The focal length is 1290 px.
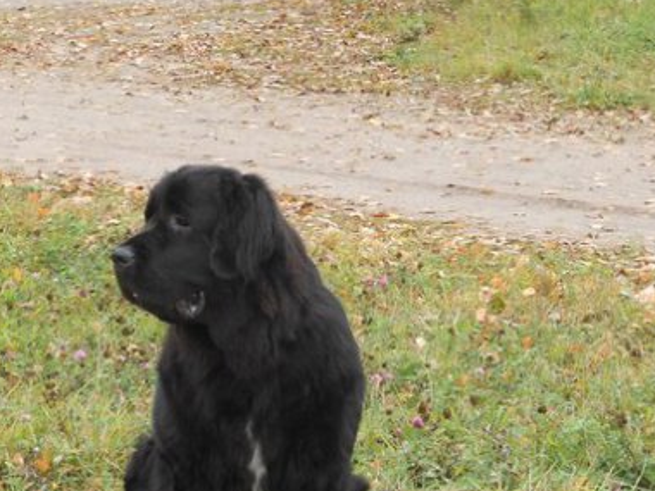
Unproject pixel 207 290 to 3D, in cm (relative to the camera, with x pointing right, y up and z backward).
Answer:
(-35, -13, -381)

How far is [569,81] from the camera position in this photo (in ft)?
43.7

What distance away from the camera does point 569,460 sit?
17.2 ft

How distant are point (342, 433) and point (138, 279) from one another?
0.77 m

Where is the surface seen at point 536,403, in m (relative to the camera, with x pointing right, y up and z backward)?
(0.93, -0.71, -5.75)

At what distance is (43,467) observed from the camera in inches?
195

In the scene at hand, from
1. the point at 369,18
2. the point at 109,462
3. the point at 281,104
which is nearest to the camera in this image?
the point at 109,462

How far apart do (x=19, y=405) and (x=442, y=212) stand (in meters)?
4.51

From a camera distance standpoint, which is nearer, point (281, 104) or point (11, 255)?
point (11, 255)

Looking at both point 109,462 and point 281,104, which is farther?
point 281,104

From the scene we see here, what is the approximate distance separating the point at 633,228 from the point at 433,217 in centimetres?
138

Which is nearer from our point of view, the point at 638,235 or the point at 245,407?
the point at 245,407

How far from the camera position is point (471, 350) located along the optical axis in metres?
6.38

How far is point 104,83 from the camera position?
44.9ft

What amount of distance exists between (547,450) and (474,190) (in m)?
4.84

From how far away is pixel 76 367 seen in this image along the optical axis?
6013 millimetres

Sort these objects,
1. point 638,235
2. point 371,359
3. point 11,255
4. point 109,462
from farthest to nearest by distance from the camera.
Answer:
point 638,235 > point 11,255 > point 371,359 > point 109,462

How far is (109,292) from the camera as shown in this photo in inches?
278

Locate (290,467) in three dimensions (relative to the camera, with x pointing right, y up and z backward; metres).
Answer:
(-0.11, -0.67, -3.86)

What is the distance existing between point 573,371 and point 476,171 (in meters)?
4.57

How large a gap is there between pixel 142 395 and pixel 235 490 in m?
1.96

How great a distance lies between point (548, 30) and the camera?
15.2 m

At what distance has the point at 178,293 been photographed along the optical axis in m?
3.79
